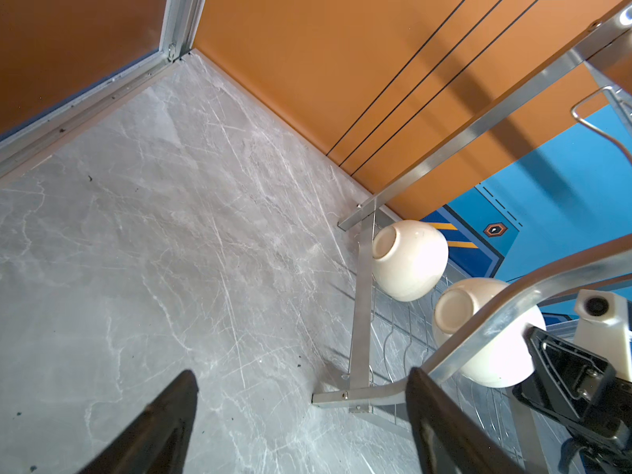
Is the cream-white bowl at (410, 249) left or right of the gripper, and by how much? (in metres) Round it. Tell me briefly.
Roughly 0.14 m right.
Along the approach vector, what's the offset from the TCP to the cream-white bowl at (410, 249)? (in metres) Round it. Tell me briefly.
Estimated 0.24 m.
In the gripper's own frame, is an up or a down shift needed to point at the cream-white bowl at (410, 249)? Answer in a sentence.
It's down.
